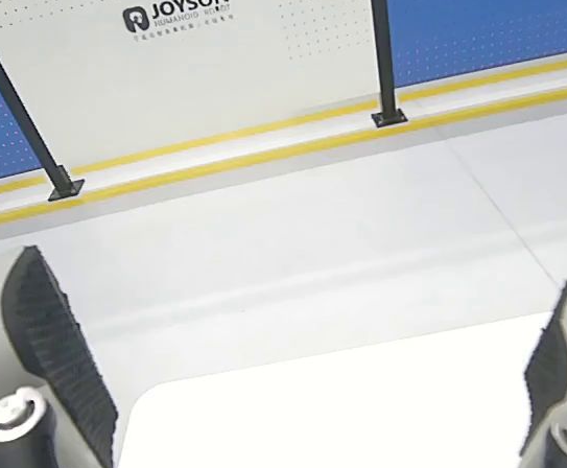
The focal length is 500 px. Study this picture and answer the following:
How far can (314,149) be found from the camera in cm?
203.8

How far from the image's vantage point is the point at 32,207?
2185mm

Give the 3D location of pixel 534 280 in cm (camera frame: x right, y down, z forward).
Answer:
(67.0, 12.2, 128.2)

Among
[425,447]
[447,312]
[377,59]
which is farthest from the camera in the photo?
[377,59]

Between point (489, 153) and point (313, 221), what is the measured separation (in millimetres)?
692

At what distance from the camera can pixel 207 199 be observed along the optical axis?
194.2 cm

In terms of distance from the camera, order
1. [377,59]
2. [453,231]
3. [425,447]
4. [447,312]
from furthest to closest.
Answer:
[377,59] → [453,231] → [447,312] → [425,447]

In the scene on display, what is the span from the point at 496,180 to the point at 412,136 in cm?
43.2

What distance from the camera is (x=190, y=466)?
1.324 ft

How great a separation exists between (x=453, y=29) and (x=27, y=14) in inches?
63.10

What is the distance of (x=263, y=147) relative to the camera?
2.116 meters

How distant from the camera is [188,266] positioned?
166.9 centimetres

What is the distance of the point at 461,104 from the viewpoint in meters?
2.053

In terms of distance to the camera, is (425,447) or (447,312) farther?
(447,312)

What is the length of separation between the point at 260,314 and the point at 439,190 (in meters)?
0.742

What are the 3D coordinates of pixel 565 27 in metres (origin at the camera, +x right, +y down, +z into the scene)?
(1.156, -0.851, 1.997)

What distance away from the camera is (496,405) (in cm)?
38.3

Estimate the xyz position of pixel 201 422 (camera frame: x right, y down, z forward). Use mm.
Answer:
(-73, 167, 436)

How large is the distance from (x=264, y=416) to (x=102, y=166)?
204.4cm

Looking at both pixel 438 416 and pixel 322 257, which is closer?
pixel 438 416

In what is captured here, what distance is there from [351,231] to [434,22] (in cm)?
97.2

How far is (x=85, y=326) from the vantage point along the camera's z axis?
1571mm
